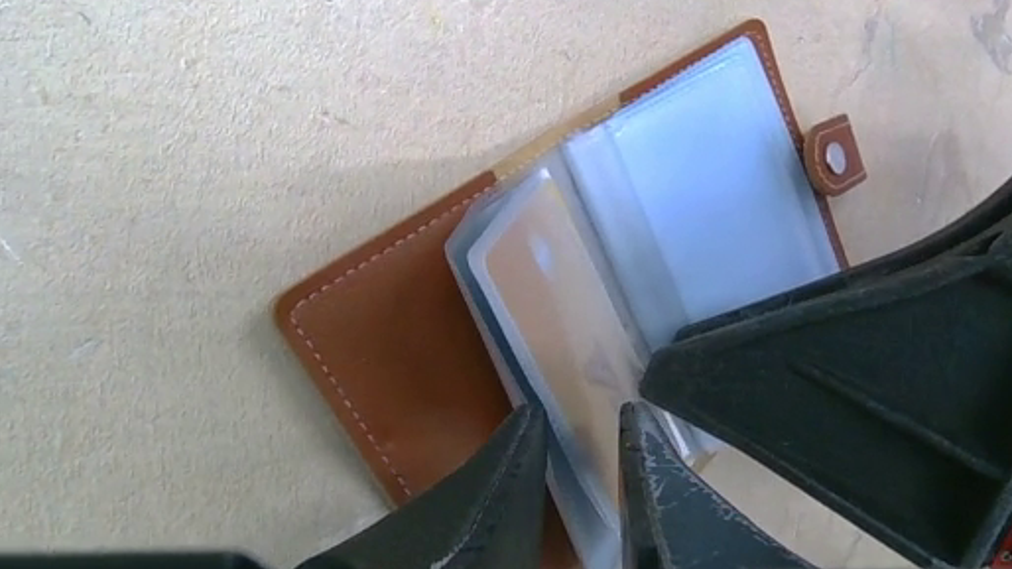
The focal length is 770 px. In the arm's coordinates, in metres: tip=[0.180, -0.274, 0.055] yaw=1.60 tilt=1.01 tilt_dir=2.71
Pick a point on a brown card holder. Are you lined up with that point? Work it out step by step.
Brown card holder: at (380, 329)
Where the gripper would land if lowered vertically: (488, 401)
Offset right in the image ≈ -0.027 m
Offset up in the image ≈ 0.017 m
Image right, in the arm's axes = (cos(yaw), sin(yaw)) = (cos(1.60), sin(1.60)) = (-0.029, 1.000)
Image up, in the arm's axes = (-sin(yaw), cos(yaw)) = (-1.000, -0.029)
Move = offset right × image right + offset up × image up = -0.027 × (-0.029, 1.000) + 0.017 × (-1.000, -0.029) = (-0.016, -0.027) m
New position = tip + move = (0.180, -0.274) + (-0.016, -0.027) = (0.164, -0.301) m
Length of the move = √((-0.016)² + (-0.027)²) = 0.031 m
Lined up (within 0.02 m)? 0.031 ≥ 0.02, so no
